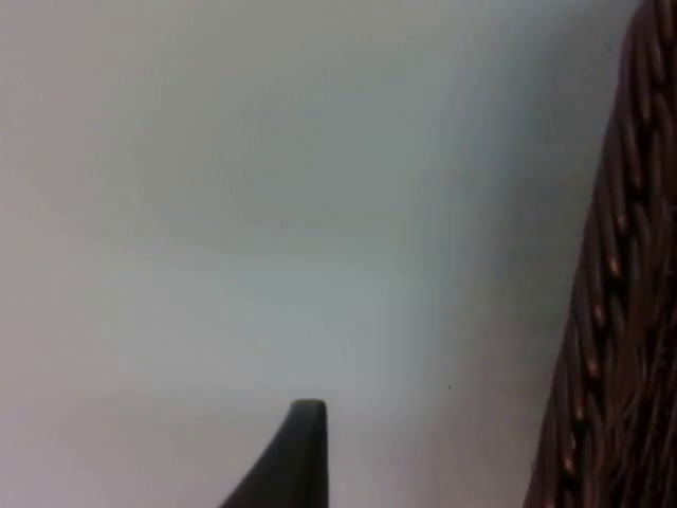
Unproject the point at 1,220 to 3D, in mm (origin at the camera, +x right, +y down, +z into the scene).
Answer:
(-141, -18, 270)

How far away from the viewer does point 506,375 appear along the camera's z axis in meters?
0.23

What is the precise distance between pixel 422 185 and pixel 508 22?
65 mm

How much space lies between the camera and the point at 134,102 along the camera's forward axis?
0.26 meters

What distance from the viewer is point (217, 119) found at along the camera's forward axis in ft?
0.83

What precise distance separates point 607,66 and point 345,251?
0.365 ft

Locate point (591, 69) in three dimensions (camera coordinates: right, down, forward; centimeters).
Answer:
(8.6, -6.8, 22.6)

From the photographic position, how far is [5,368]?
265mm

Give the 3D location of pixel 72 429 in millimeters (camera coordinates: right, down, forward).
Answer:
(-106, 64, 257)

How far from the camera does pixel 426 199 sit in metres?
0.23

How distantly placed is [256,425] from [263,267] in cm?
5.9

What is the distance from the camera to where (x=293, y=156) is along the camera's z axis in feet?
0.81

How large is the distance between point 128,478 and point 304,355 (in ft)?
0.28

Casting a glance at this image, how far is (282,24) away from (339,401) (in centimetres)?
14.4

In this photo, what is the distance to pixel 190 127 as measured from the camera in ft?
0.84

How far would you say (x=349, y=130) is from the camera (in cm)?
24.2

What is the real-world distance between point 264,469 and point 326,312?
0.12 m

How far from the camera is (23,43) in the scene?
10.77 inches
